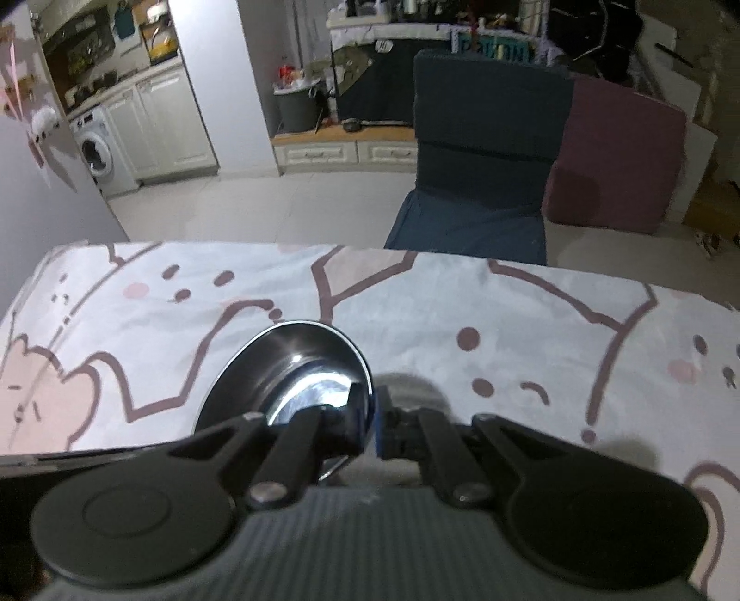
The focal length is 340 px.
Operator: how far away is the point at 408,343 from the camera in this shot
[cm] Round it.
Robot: Approximately 29 cm.
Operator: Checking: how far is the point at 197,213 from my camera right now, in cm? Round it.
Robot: The point at 197,213 sits about 185 cm away.
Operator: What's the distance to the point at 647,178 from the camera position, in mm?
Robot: It's about 1223 mm away.
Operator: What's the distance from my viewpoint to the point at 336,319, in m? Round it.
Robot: Around 0.31 m.
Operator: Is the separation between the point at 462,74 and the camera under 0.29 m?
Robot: Nope
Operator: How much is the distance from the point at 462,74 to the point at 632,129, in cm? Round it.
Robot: approx 111 cm
